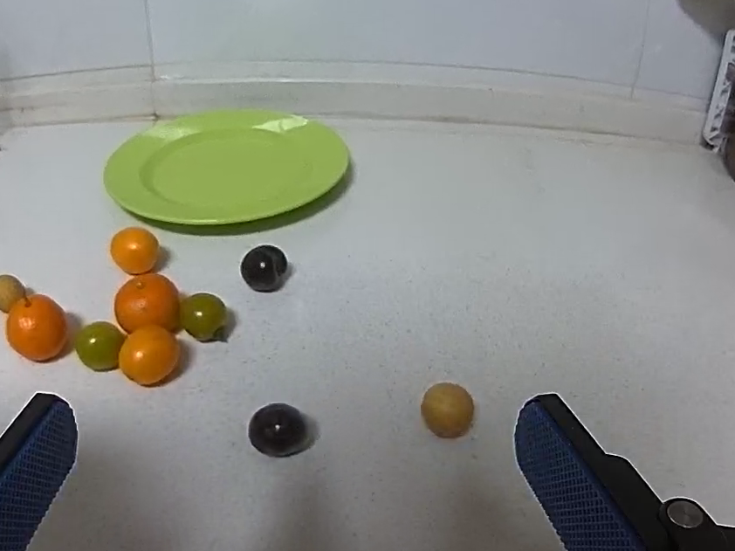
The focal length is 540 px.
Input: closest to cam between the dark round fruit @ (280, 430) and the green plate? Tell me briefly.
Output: The dark round fruit is closer to the camera.
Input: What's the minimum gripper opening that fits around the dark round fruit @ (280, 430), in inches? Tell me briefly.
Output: 1 inch or so.
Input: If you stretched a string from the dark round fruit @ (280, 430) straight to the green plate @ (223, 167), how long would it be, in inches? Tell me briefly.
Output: They're about 12 inches apart.
